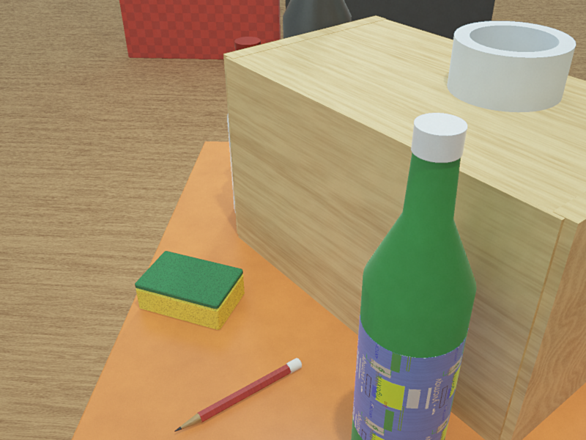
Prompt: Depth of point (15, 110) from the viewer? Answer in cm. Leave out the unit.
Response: 259.9

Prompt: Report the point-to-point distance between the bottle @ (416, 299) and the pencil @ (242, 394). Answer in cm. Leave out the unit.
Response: 24.0

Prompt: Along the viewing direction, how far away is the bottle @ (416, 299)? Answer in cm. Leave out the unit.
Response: 37.8

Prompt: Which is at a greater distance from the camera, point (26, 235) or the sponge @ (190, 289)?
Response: point (26, 235)

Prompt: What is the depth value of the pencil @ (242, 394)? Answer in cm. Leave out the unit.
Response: 55.3

